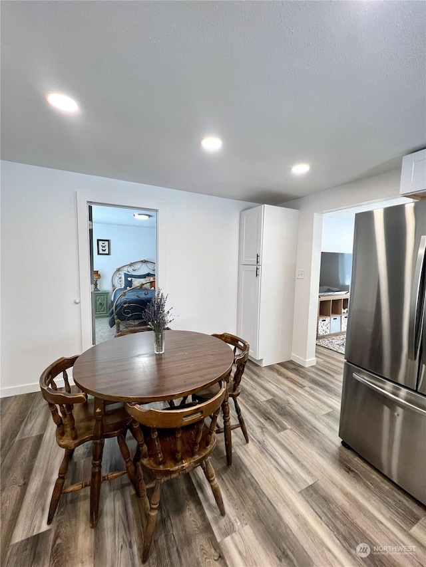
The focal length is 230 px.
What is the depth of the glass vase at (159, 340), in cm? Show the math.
Endpoints: (159, 330), (159, 354)
Physical size ≈ 18.6 cm
Size in the image = 354 - 330 = 24 px
Depth = focal length * physical size / size in the image = 230 * 18.6 / 24 = 178.2 cm
